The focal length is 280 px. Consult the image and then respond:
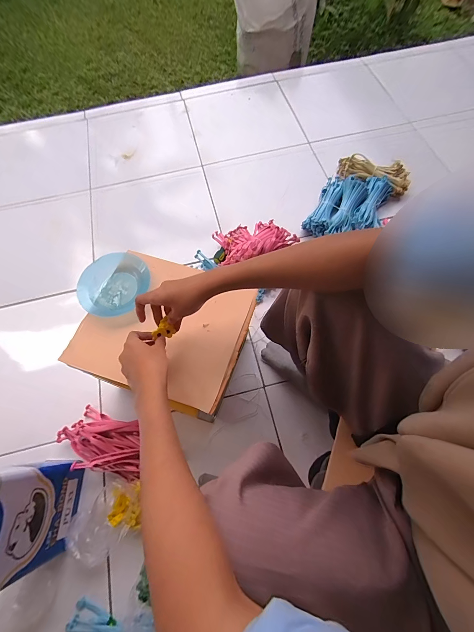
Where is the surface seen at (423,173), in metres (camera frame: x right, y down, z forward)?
(0.723, -0.552, 1.094)

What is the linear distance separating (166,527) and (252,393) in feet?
1.584

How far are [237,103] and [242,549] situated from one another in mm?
1352

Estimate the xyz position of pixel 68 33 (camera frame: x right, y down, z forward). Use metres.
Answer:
(-1.040, -1.741, 1.739)

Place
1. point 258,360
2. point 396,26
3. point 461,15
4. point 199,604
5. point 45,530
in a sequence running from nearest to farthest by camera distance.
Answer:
point 199,604 → point 45,530 → point 258,360 → point 396,26 → point 461,15

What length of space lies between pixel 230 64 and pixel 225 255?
1.471 meters

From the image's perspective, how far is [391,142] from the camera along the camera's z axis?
1.032m

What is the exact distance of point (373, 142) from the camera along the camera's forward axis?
3.366 ft

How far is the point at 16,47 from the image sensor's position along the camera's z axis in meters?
1.671

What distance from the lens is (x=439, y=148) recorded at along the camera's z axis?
1046mm

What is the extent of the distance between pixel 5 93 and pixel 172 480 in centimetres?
216.3

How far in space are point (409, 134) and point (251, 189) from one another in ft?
1.934

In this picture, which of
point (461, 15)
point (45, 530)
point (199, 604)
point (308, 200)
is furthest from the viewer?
point (461, 15)

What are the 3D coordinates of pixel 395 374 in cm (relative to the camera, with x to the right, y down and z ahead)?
(21.8, 8.0, 38.9)

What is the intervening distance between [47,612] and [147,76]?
7.110 ft

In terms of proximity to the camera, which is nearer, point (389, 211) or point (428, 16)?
point (389, 211)

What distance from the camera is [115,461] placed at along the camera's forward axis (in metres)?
0.599

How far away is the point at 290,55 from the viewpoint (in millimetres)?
1256

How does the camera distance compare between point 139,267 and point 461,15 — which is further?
point 461,15

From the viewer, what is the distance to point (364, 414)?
1.440ft

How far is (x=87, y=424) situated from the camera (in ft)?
2.104

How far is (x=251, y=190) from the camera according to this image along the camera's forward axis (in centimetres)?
111.2
